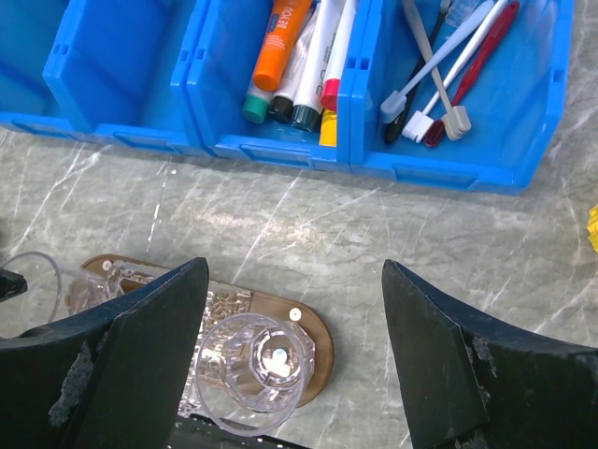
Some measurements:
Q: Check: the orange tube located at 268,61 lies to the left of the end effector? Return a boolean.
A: True
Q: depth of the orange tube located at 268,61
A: Roughly 382 millimetres
